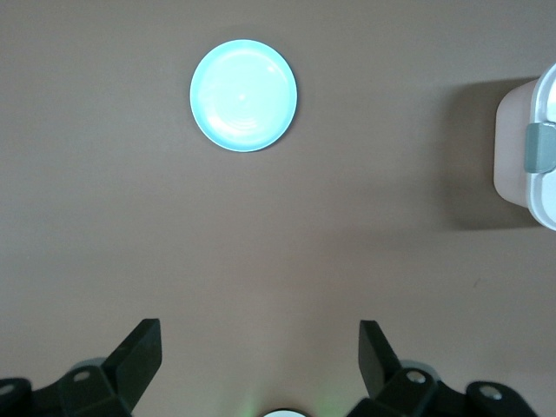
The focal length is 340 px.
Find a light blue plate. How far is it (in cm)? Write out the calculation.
Pixel: (244, 90)
Opposite edges: (243, 40), (243, 151)
Apparent span = 151 - 40 = 111 px
True span ≈ 18.6 cm
Distance from the camera = focal length × true span / apparent span = 340 × 18.6 / 111 = 57.0 cm
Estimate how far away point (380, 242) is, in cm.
62.7
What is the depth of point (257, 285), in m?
0.66
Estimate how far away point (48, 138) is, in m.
0.62
